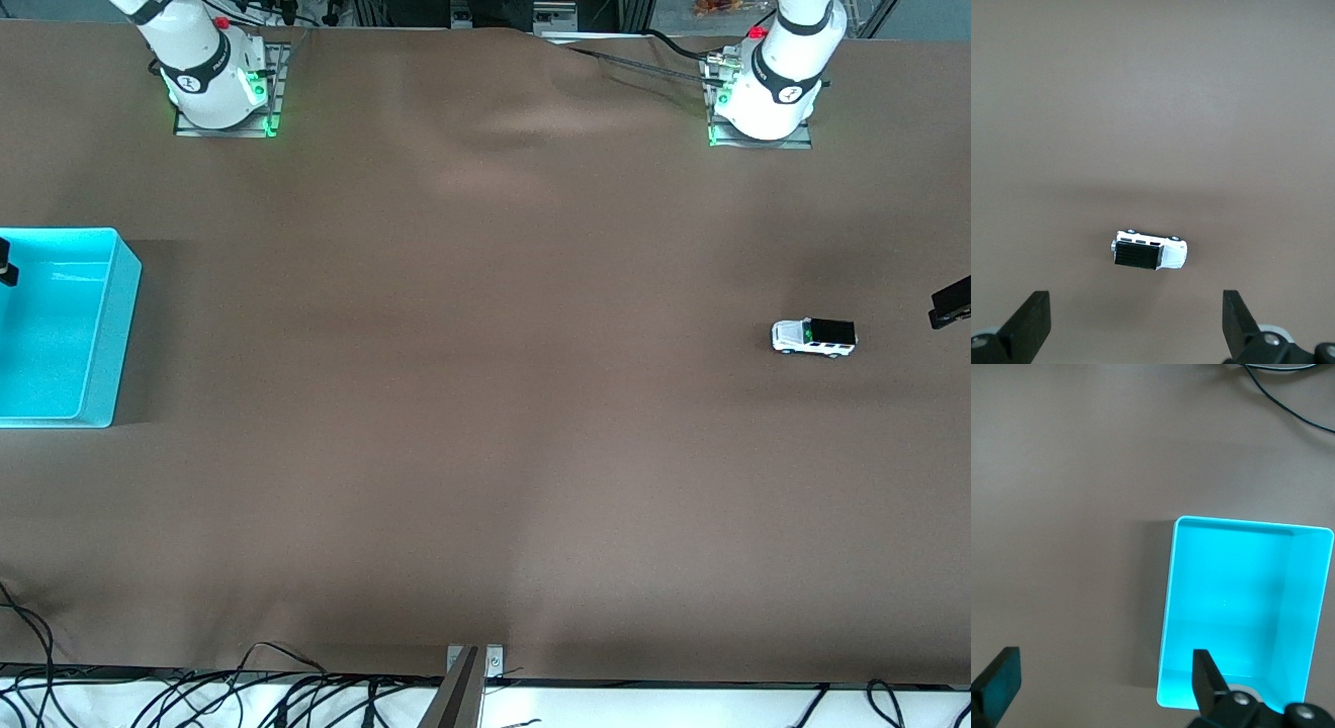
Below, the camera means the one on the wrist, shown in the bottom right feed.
Operator: Q: lateral offset of the bin at (1308, 614) from the end effector's fingertips. (in cm) Answer in a sentence.
Robot: Relative to the jaws, the side-to-side position of the bin at (1308, 614) is 31.1 centimeters right.
Operator: How far must you still advance to be level with the bin at (1308, 614)? (in cm) Answer in a sentence.
Robot: For the fingertips to be even with the bin at (1308, 614), the arm must advance 30.5 centimeters.
